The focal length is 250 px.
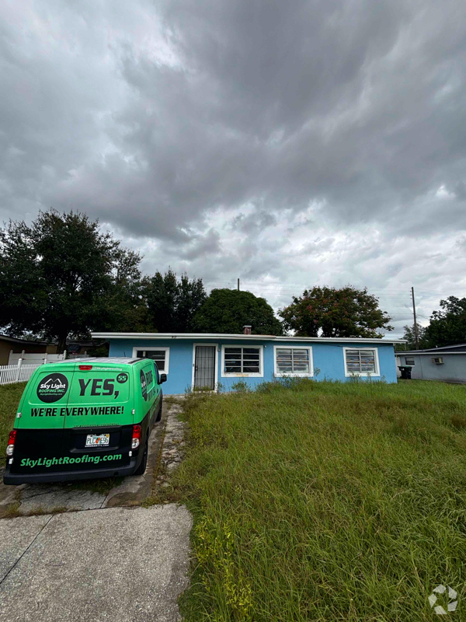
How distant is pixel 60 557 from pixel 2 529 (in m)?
0.95

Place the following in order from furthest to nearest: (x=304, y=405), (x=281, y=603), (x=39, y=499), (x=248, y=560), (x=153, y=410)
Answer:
1. (x=304, y=405)
2. (x=153, y=410)
3. (x=39, y=499)
4. (x=248, y=560)
5. (x=281, y=603)

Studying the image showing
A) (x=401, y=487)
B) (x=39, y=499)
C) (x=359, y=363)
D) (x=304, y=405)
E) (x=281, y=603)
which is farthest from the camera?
(x=359, y=363)

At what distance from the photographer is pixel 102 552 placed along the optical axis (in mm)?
2316

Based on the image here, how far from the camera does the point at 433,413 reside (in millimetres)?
5574

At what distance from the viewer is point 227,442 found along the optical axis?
4.44m

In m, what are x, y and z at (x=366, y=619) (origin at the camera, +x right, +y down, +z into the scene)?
(0.80, 1.84, 1.49)

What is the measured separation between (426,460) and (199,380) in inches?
352

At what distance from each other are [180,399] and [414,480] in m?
7.82

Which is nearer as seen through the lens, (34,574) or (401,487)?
(34,574)

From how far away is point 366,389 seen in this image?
334 inches

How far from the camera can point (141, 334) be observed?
32.9ft

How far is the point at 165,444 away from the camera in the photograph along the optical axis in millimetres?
5062

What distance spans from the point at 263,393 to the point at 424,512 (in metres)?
6.32

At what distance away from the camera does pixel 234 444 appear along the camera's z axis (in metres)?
4.26

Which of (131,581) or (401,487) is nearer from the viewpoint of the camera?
(131,581)

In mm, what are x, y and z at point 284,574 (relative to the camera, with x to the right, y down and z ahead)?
(378, 1928, 1825)

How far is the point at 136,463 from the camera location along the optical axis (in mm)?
3299

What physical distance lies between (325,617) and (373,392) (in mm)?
7783

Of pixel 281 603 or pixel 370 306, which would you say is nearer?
pixel 281 603

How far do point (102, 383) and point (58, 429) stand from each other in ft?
2.26

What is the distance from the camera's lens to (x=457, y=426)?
477 centimetres

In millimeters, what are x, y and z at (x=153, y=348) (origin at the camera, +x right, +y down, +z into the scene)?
(-3396, 1607, 10648)
